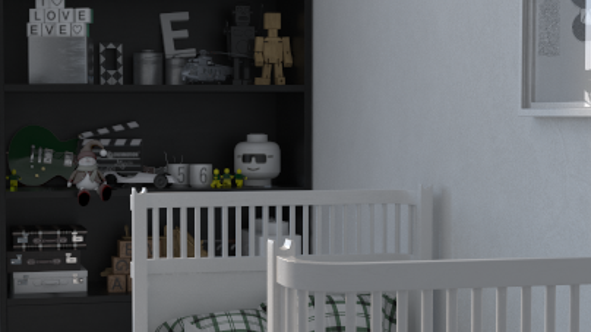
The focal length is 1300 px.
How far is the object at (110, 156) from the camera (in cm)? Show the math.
Edges: (119, 122), (131, 183)
Physical size: about 19.0 cm
Apparent size = sqrt((131 - 119)^2 + (183 - 122)^2) = 62 px
Distance = focal length * physical size / apparent size = 1300 * 19.0 / 62 = 398.4 cm
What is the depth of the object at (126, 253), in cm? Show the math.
Edges: (112, 256), (207, 255)
Physical size: about 29.1 cm
Apparent size = sqrt((207 - 112)^2 + (256 - 255)^2) = 95 px
Distance = focal length * physical size / apparent size = 1300 * 29.1 / 95 = 398.2 cm
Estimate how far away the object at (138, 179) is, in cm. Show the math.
Edges: (101, 178), (184, 181)
Physical size: about 24.5 cm
Apparent size = sqrt((184 - 101)^2 + (181 - 178)^2) = 83 px
Distance = focal length * physical size / apparent size = 1300 * 24.5 / 83 = 383.7 cm
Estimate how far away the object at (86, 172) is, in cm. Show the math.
Edges: (85, 140), (102, 200)
Physical size: about 17.9 cm
Apparent size = sqrt((102 - 85)^2 + (200 - 140)^2) = 62 px
Distance = focal length * physical size / apparent size = 1300 * 17.9 / 62 = 375.3 cm
